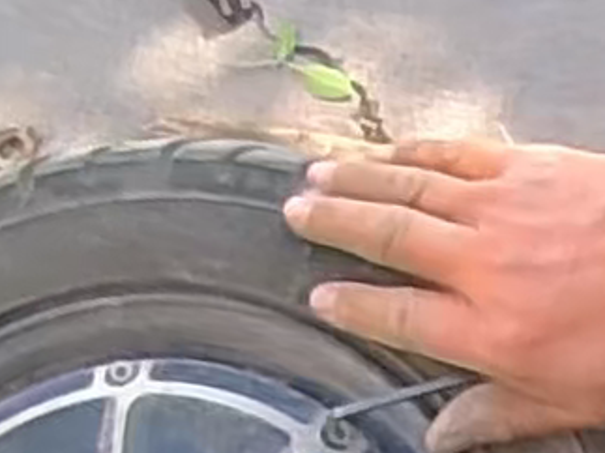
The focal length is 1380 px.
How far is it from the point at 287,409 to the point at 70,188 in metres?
0.116

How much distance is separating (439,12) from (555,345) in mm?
351

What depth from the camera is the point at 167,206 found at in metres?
0.511

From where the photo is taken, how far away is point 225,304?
0.506m

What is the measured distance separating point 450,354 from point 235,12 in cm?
35.1

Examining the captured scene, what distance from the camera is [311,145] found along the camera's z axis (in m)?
0.611

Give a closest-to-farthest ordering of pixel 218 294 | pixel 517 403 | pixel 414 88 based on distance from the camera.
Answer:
pixel 517 403 → pixel 218 294 → pixel 414 88

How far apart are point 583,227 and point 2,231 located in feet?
0.703

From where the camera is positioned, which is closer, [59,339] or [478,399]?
[478,399]

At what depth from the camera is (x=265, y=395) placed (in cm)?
49.8

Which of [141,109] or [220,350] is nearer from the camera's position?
[220,350]

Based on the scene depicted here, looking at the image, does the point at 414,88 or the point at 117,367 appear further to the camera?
the point at 414,88

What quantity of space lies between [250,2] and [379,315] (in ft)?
1.087

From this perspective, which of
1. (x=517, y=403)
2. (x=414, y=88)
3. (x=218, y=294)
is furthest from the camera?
(x=414, y=88)

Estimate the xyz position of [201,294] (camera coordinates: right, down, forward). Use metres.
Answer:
(-0.036, 0.025, 0.506)

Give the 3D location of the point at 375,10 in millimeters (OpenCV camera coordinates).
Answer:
(40, -119, 757)

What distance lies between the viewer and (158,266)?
508 millimetres

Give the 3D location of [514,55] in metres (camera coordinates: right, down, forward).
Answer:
(0.114, -0.092, 0.734)

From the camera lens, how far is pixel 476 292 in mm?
443

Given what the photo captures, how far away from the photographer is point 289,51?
0.750 metres

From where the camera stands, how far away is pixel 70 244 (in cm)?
51.2

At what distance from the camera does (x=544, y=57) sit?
0.731m

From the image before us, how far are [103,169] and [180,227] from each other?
0.039 meters
